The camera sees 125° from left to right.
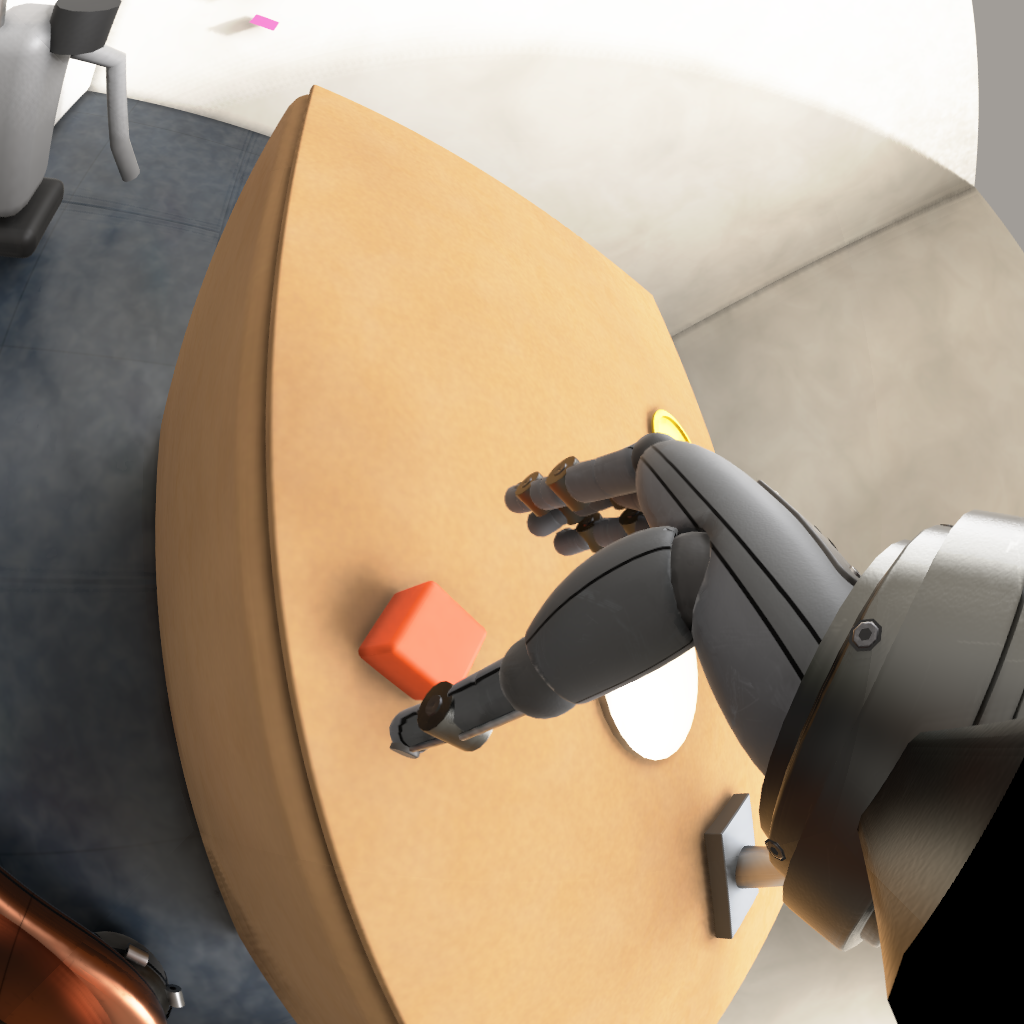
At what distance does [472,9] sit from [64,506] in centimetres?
166.9

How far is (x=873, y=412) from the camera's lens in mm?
2075

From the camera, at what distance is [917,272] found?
1786mm

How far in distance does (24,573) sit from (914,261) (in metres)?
3.808

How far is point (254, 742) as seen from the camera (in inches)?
6.65

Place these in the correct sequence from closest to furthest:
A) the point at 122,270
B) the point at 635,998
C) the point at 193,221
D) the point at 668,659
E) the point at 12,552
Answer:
1. the point at 668,659
2. the point at 635,998
3. the point at 12,552
4. the point at 122,270
5. the point at 193,221

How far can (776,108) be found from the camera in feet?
4.008

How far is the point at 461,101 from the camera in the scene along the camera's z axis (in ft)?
3.884

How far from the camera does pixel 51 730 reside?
16.72 inches

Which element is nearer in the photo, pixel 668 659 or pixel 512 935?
pixel 668 659

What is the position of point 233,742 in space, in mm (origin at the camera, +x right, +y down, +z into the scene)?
(-152, 126, 204)

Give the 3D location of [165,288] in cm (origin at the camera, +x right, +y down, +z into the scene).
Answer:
(-78.3, -50.5, 77.6)

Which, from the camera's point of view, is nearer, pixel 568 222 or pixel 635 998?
pixel 635 998

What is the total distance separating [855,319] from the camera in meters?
2.112

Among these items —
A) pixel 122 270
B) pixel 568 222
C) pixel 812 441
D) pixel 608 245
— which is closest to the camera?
pixel 122 270

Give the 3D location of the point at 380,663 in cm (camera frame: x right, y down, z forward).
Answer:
(-5.2, 6.0, 17.4)

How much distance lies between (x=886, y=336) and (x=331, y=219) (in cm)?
298.8

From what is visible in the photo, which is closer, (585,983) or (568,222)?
(585,983)

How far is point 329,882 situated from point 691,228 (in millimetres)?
2628

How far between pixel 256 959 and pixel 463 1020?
0.566 metres

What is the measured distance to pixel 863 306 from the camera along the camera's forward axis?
2.066m

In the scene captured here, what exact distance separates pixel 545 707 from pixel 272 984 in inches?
27.53

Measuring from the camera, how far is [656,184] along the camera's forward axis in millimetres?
1682
